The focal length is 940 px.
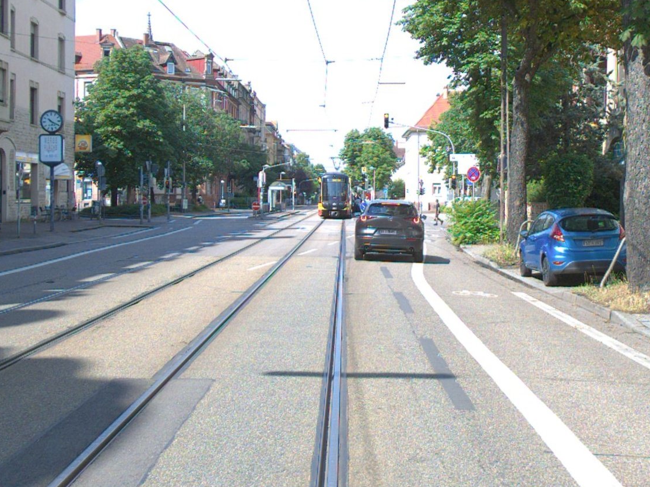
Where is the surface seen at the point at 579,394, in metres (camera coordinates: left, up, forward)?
(-2.07, -1.17, 7.65)

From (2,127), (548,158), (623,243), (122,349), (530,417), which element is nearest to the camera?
(530,417)

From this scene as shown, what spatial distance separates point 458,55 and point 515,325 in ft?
84.5

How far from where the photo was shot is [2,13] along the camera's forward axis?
44780 millimetres

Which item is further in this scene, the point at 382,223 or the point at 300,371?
the point at 382,223

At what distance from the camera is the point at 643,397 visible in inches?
303

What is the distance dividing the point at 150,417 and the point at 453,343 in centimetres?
434

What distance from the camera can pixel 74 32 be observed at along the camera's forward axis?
60.0 m

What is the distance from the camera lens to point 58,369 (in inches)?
336

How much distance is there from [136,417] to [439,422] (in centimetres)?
215

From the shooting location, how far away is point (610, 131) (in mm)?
44854

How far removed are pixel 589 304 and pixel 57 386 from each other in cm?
937

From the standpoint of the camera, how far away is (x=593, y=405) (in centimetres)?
730

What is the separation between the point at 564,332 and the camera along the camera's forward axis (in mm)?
11632

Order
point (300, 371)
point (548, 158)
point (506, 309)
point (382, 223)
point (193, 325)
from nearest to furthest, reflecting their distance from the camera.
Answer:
1. point (300, 371)
2. point (193, 325)
3. point (506, 309)
4. point (382, 223)
5. point (548, 158)

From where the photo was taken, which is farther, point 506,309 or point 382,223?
point 382,223

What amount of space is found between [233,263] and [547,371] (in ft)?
48.8

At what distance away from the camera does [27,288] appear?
1678cm

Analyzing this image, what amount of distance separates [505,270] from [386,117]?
34156 millimetres

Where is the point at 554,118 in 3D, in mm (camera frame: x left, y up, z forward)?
(-9835, 5122, 39919)

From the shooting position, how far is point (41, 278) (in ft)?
62.2

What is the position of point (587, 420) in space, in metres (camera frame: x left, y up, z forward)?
(-1.91, -1.22, 6.81)
